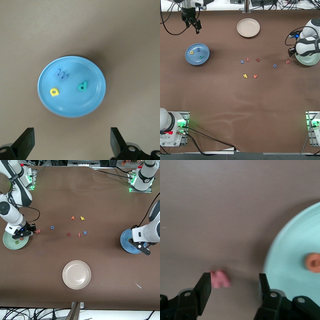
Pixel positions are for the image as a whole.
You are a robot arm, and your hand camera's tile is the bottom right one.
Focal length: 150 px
how much sideways and how much vertical for the gripper to target the pale mint plate at pixel (295, 246) -> Right 3.0 inches, up 1.2 inches
how far is the pale mint plate at pixel (295, 246) in front of gripper along the direction its pointing -> Around 1.3 inches
